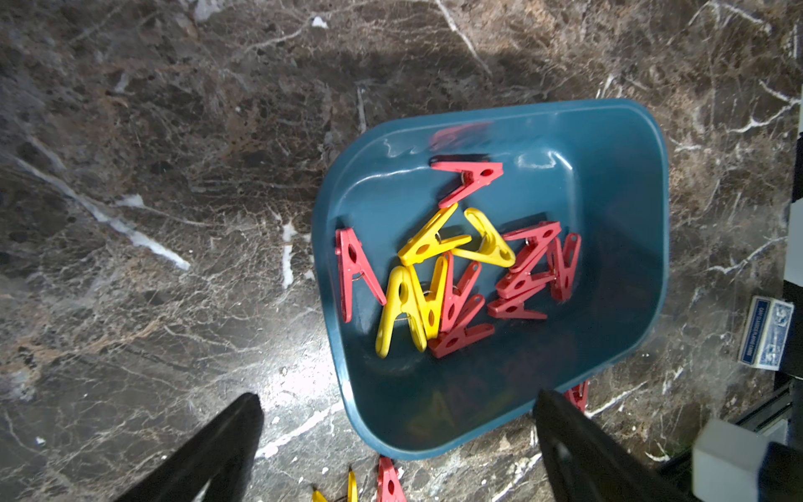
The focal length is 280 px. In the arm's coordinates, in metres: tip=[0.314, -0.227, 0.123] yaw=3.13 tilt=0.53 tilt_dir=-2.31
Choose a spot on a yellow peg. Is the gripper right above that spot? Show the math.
Yellow peg: pixel (400, 295)
Where the gripper would land: (343, 318)
Offset right in the image ≈ 0.041 m
Offset up in the image ≈ 0.008 m
Image right, in the arm's axes = (cos(yaw), sin(yaw)) = (cos(3.13), sin(3.13)) = (-1.000, 0.012)
Image up, in the arm's axes = (-sin(yaw), cos(yaw)) = (-0.012, -1.000)
Move = offset right × image right + offset up × image up = 0.041 × (-1.000, 0.012) + 0.008 × (-0.012, -1.000) = (-0.041, -0.008) m
Target = tip + move = (0.314, -0.227) + (-0.041, -0.008) = (0.273, -0.235) m
Distance to move = √((-0.041)² + (-0.008)²) = 0.042 m
Lined up (within 0.02 m)? 0.042 ≥ 0.02, so no
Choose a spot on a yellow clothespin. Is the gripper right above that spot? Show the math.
Yellow clothespin: pixel (425, 246)
Where the gripper would land: (343, 318)
Offset right in the image ≈ 0.060 m
Offset up in the image ≈ 0.041 m
Image right, in the arm's axes = (cos(yaw), sin(yaw)) = (cos(3.13), sin(3.13)) = (-1.000, 0.012)
Image up, in the arm's axes = (-sin(yaw), cos(yaw)) = (-0.012, -1.000)
Move = offset right × image right + offset up × image up = 0.060 × (-1.000, 0.012) + 0.041 × (-0.012, -1.000) = (-0.060, -0.040) m
Target = tip + move = (0.314, -0.227) + (-0.060, -0.040) = (0.254, -0.267) m
Distance to move = √((-0.060)² + (-0.040)²) = 0.072 m
Lined up (within 0.02 m)? 0.072 ≥ 0.02, so no
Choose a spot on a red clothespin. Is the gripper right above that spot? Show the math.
Red clothespin: pixel (352, 262)
Where the gripper would land: (343, 318)
Offset right in the image ≈ 0.007 m
Offset up in the image ≈ 0.033 m
Image right, in the arm's axes = (cos(yaw), sin(yaw)) = (cos(3.13), sin(3.13)) = (-1.000, 0.012)
Image up, in the arm's axes = (-sin(yaw), cos(yaw)) = (-0.012, -1.000)
Move = offset right × image right + offset up × image up = 0.007 × (-1.000, 0.012) + 0.033 × (-0.012, -1.000) = (-0.007, -0.033) m
Target = tip + move = (0.314, -0.227) + (-0.007, -0.033) = (0.307, -0.260) m
Distance to move = √((-0.007)² + (-0.033)²) = 0.034 m
Lined up (within 0.02 m)? 0.034 ≥ 0.02, so no
